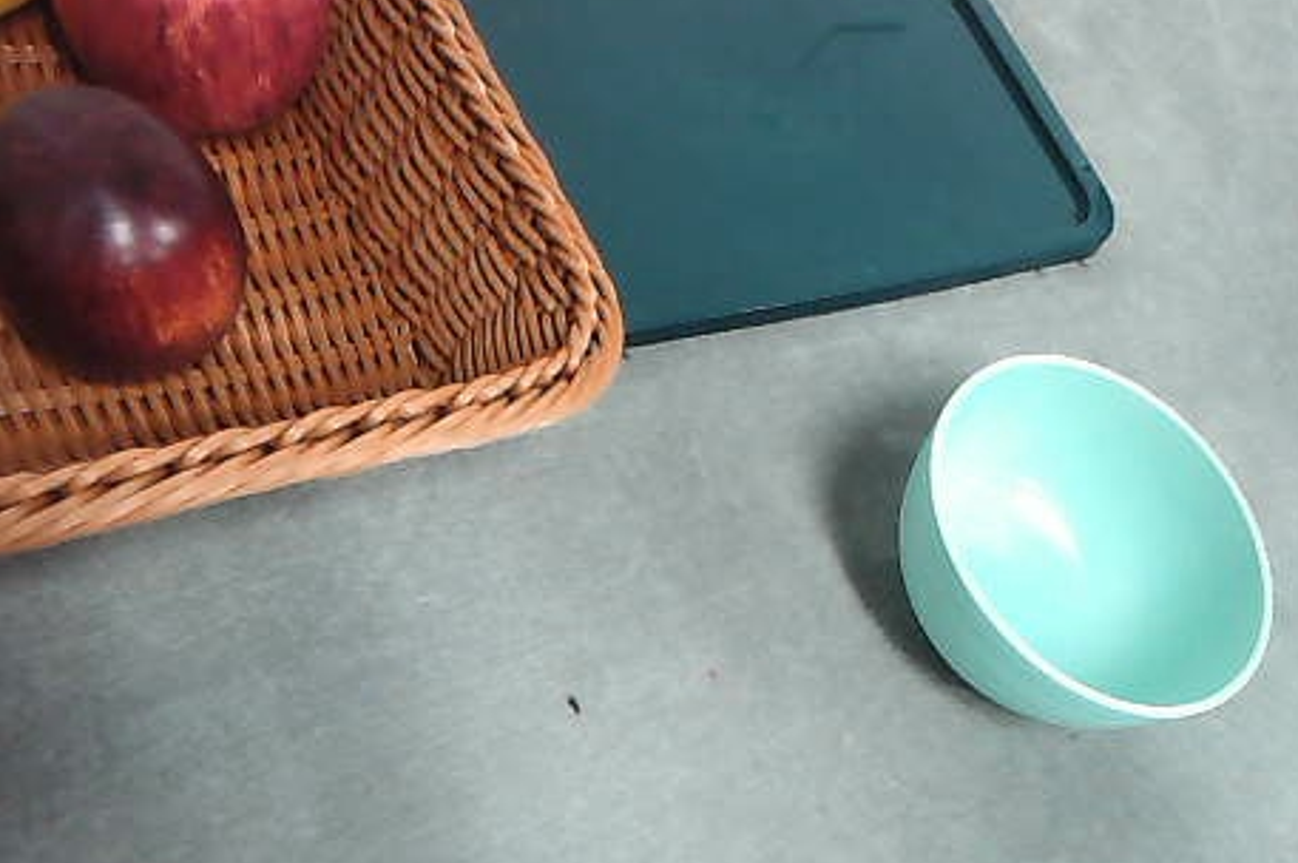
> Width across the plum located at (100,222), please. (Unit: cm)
Best guess: 5.5 centimeters.
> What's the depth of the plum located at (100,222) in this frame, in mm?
About 281 millimeters from the camera.
